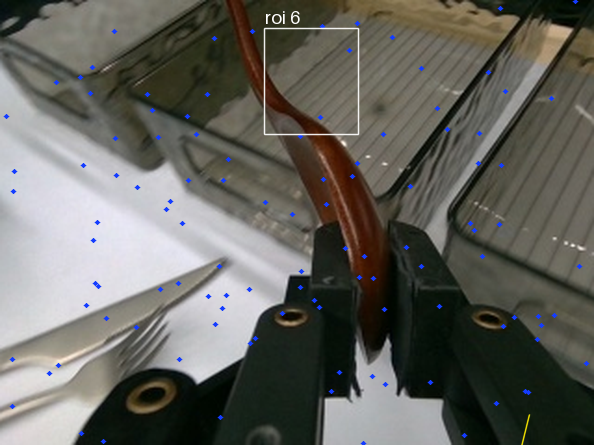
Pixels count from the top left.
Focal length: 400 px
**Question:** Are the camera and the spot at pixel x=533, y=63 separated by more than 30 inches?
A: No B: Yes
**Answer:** A: No

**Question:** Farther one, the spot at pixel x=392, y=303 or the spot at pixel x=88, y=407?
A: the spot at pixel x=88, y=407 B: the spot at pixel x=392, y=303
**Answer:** A: the spot at pixel x=88, y=407

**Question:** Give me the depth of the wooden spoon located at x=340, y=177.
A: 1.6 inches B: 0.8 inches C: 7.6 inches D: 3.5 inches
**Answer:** D: 3.5 inches

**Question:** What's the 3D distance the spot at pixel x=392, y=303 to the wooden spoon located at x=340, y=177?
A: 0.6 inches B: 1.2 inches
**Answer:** B: 1.2 inches

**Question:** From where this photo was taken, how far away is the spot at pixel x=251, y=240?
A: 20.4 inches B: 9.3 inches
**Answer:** B: 9.3 inches

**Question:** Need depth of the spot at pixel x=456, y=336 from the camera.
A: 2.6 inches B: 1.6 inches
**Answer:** A: 2.6 inches

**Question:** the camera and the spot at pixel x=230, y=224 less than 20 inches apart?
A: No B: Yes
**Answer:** B: Yes

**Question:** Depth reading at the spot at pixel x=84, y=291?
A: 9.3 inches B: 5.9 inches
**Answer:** A: 9.3 inches

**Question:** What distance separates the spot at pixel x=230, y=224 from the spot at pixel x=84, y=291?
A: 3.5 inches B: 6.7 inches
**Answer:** A: 3.5 inches

